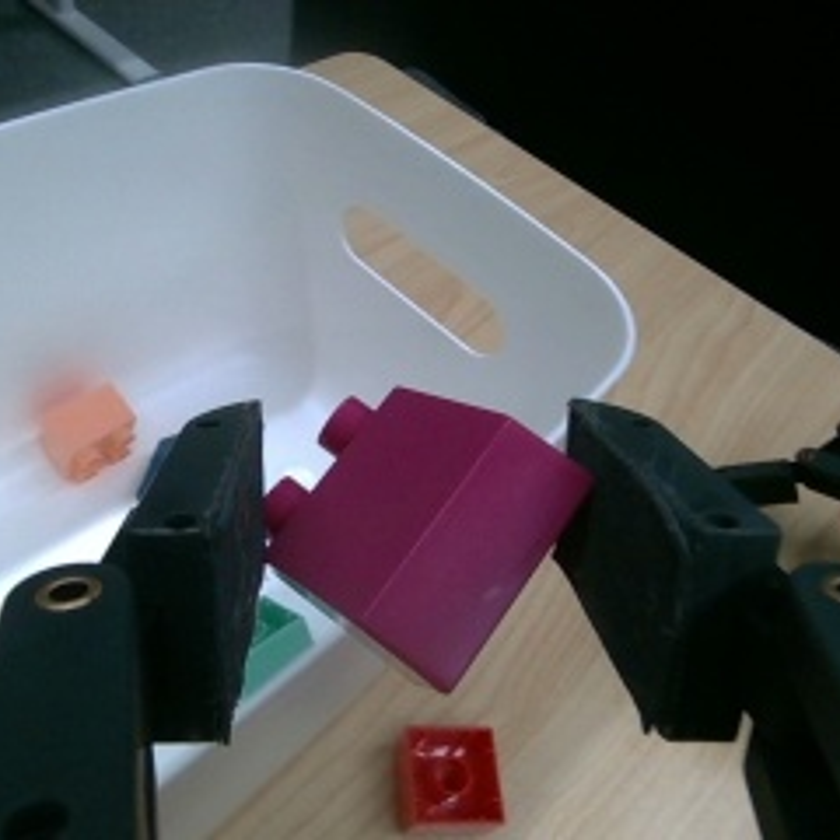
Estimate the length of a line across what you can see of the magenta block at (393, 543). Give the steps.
Real size ≈ 3.0 cm
Edges: (344, 615), (485, 411)
Apparent size = sqrt((485 - 344)^2 + (615 - 411)^2) = 248 px
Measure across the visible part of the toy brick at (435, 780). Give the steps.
Real size ≈ 3.5 cm
Edges: (397, 780), (498, 780)
Apparent size = 498 - 397 = 101 px
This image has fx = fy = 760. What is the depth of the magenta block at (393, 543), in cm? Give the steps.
Distance = focal length * real size / apparent size = 760 * 3.0 / 248 = 9.2 cm
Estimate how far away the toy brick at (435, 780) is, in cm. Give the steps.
Distance = focal length * real size / apparent size = 760 * 3.5 / 101 = 26.3 cm
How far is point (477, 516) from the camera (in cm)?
9.1
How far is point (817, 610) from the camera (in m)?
0.064
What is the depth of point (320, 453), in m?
0.352
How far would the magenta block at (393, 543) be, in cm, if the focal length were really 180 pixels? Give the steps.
Distance = focal length * real size / apparent size = 180 * 3.0 / 248 = 2.2 cm
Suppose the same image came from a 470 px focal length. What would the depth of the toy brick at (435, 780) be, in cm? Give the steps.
Distance = focal length * real size / apparent size = 470 * 3.5 / 101 = 16.3 cm
